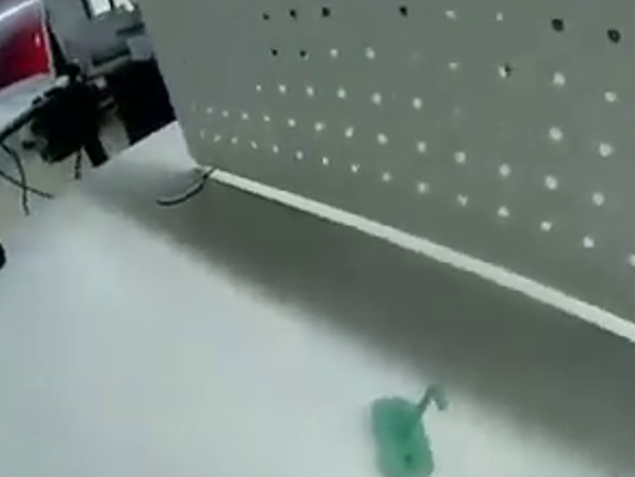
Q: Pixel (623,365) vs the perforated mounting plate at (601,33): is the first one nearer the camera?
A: no
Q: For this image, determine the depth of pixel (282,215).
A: That's 36.5 centimeters.
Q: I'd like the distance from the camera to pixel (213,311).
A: Roughly 29.1 centimeters from the viewpoint.
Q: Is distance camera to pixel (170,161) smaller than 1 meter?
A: yes
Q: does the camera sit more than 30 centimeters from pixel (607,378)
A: no
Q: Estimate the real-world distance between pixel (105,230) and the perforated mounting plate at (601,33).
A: Looks like 42.4 centimeters.
